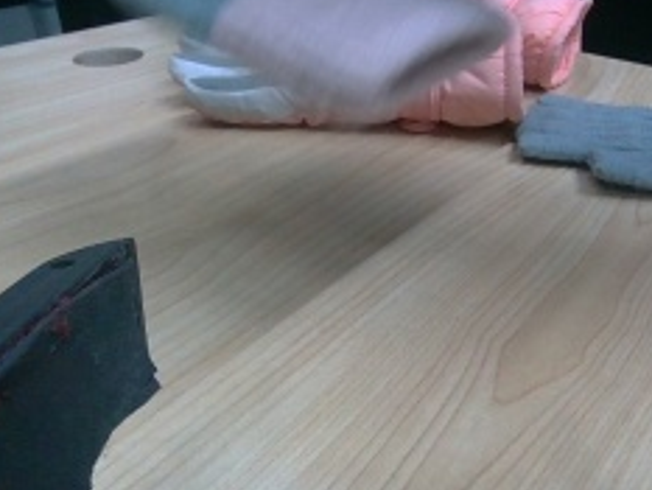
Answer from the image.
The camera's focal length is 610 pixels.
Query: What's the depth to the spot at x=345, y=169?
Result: ~11.7 inches
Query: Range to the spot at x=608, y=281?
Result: ~8.5 inches
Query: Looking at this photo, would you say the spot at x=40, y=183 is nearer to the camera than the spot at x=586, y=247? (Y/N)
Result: N
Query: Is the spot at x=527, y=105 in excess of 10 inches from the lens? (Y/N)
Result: Y
